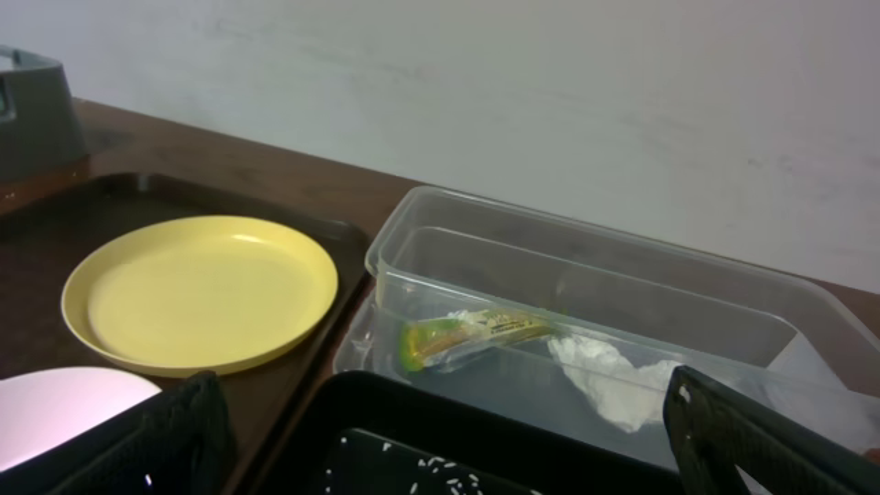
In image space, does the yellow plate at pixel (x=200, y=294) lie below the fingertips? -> no
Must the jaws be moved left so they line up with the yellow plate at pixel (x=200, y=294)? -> yes
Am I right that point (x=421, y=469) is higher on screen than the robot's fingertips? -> no
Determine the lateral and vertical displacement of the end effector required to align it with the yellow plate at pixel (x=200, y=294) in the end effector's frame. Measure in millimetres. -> 184 to the left, 106 down
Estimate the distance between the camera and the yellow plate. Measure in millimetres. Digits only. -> 344
